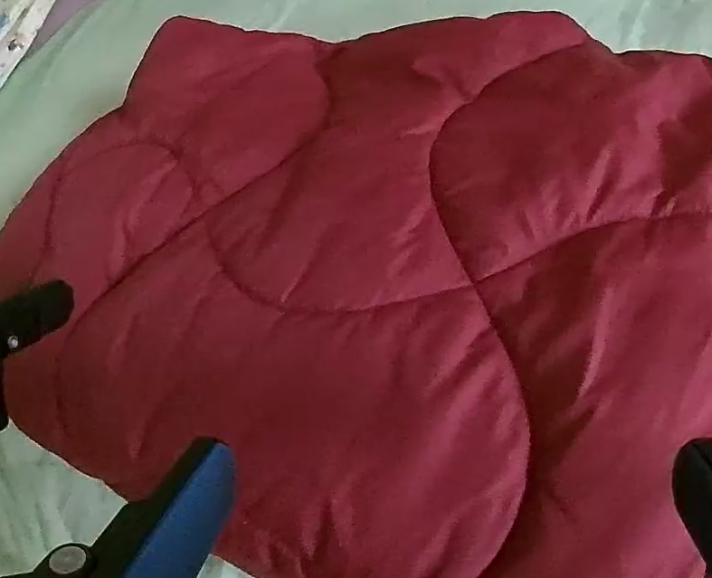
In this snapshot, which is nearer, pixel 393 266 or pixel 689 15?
pixel 393 266

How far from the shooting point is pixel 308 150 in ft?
0.799

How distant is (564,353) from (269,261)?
0.113 m

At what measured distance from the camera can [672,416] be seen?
146mm

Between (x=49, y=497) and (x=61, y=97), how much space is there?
452 millimetres

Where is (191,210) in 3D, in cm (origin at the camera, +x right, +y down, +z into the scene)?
(-7.5, -3.5, 24.3)

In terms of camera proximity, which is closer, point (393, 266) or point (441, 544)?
point (441, 544)

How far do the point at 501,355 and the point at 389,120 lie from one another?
123 millimetres

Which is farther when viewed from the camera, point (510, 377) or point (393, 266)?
point (393, 266)

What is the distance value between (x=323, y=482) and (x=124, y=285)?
0.124m

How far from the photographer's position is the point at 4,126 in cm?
55.3

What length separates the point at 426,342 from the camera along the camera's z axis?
17.9 centimetres

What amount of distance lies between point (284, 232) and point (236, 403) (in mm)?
70

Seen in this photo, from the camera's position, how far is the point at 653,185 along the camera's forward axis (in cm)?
18.7

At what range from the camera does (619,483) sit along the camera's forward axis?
142mm

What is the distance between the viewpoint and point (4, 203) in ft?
1.526

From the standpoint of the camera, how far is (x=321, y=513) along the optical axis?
0.165 meters

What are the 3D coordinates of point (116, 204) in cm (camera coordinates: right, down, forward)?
(-11.9, -4.0, 25.3)

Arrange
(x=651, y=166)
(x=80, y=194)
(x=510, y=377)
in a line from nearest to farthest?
1. (x=510, y=377)
2. (x=651, y=166)
3. (x=80, y=194)

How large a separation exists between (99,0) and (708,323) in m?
0.840

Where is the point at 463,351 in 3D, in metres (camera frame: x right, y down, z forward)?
(0.034, 0.020, 0.174)

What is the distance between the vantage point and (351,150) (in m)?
0.236

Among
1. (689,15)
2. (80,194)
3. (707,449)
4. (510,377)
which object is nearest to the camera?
(707,449)
